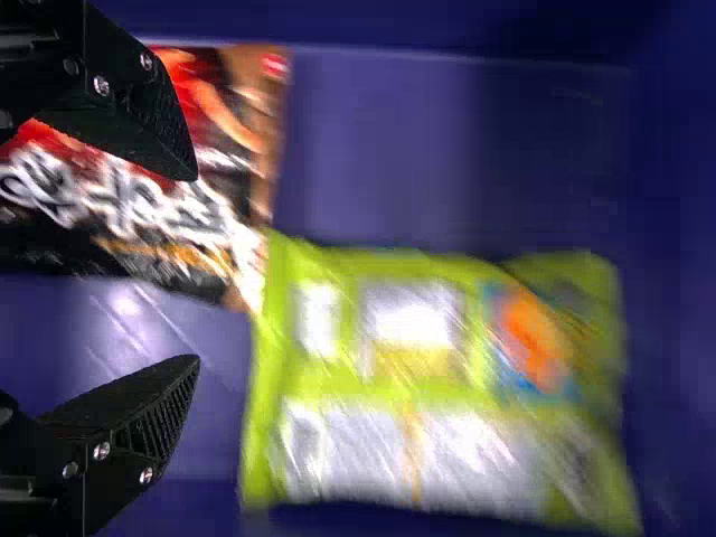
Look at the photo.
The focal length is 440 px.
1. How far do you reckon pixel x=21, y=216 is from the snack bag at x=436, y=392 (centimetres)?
25.9
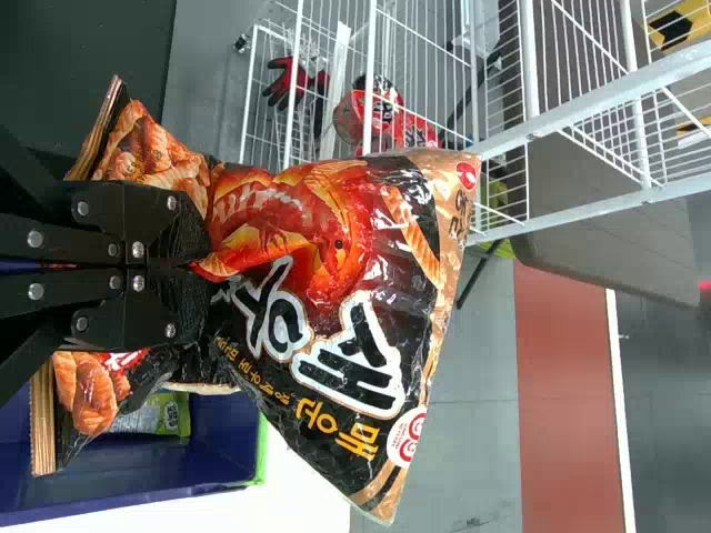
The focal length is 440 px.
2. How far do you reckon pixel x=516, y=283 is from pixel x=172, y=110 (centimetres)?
41.8
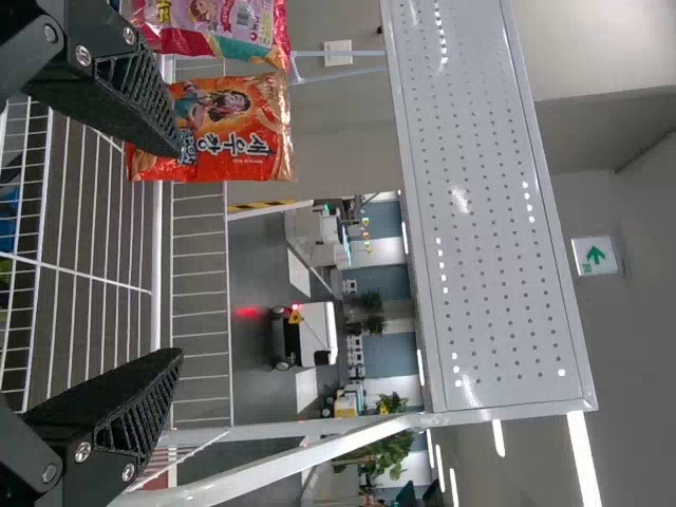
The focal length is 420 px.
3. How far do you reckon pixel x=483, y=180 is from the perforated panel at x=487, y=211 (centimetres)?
4.5
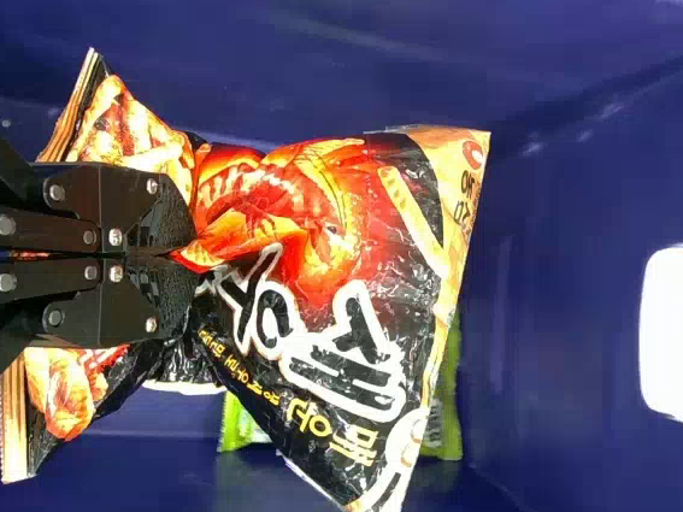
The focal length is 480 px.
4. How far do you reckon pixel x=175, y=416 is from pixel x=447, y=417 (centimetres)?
17.1
